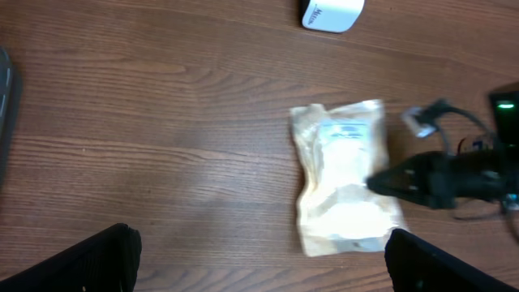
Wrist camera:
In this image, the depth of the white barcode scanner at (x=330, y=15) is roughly 0.416m.
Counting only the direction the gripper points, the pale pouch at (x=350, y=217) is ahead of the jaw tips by 0.233m.
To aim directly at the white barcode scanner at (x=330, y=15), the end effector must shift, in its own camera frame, up.
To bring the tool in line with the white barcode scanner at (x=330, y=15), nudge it right.
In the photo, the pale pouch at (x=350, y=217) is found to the right of the gripper.
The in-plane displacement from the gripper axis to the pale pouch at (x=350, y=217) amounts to 0.134m to the right and 0.194m down.
